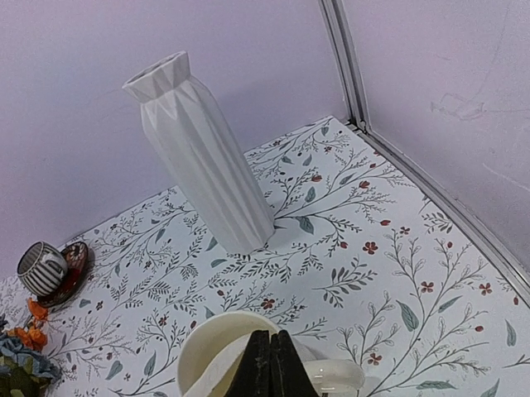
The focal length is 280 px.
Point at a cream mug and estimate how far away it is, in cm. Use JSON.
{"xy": [330, 375], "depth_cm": 15.3}
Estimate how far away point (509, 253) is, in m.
0.24
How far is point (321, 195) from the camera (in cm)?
38.2
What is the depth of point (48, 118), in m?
0.40
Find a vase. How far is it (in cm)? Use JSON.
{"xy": [186, 128], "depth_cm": 23.9}
